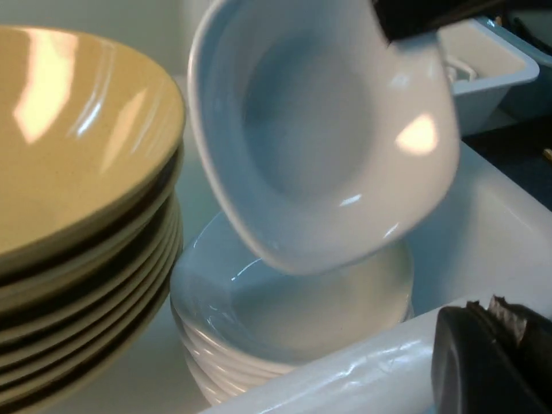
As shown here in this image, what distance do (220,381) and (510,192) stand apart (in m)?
0.17

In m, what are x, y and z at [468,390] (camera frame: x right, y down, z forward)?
(0.033, 0.032, 0.089)

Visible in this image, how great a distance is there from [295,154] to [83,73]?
0.16 m

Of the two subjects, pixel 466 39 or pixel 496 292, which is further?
pixel 466 39

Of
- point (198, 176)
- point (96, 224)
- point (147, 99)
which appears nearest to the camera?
point (96, 224)

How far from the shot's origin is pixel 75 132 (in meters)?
0.33

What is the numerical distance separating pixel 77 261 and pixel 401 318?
15.8 centimetres

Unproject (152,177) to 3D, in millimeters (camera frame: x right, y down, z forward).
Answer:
(-55, -13, 231)

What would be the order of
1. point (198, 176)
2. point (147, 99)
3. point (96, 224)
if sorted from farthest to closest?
1. point (198, 176)
2. point (147, 99)
3. point (96, 224)

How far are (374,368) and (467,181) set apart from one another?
0.411 ft

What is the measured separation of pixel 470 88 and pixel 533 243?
0.26 metres

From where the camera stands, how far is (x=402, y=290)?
0.28 m

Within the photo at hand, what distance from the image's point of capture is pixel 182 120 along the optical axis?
26.5 cm

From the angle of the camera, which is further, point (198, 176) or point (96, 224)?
point (198, 176)

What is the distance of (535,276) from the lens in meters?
0.22

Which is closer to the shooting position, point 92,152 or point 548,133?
point 92,152

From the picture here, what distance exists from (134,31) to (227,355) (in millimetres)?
431

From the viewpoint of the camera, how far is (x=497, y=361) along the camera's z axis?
3.51 inches

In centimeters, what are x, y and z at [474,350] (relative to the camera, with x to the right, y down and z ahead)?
(3.6, 2.6, 9.5)

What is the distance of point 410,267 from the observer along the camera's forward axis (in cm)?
28.5

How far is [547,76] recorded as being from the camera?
523 mm

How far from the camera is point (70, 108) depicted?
0.33 metres

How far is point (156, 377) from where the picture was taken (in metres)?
0.34
